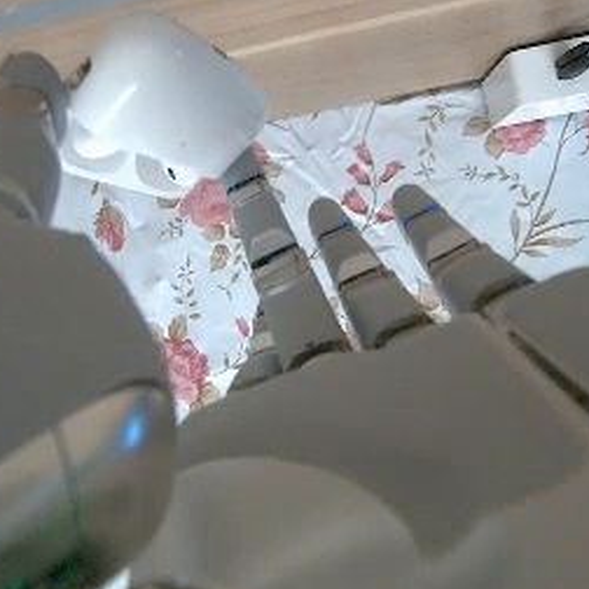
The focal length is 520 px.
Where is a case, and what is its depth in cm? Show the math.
Location: (160, 108)
Edges: (84, 78), (239, 155)
Apparent span = √((239 - 84)² + (155 - 78)²) = 173 px
Physical span ≈ 4.5 cm
Depth = focal length × physical span / apparent span = 520 × 4.5 / 173 = 13.5 cm
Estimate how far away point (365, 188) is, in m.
0.491
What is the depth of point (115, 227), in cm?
52.7
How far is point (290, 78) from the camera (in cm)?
40.6
